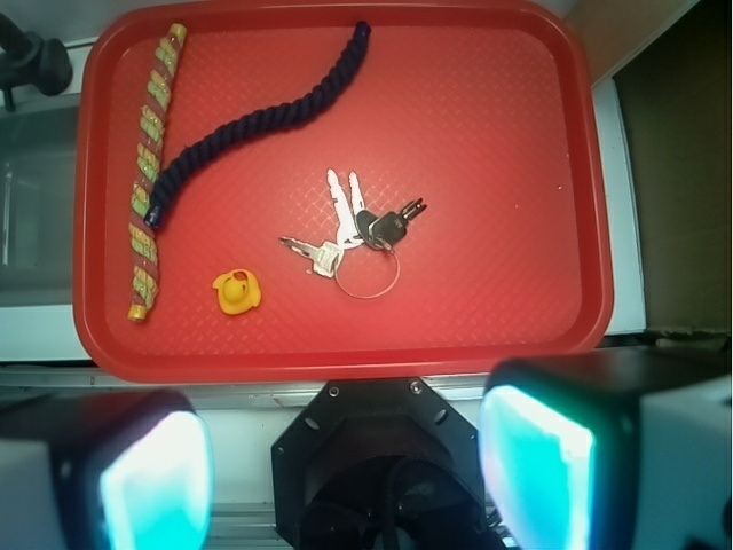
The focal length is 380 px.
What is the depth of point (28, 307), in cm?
28.8
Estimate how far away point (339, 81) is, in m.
0.29
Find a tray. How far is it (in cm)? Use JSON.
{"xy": [504, 172], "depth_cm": 29.5}
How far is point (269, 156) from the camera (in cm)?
29.2
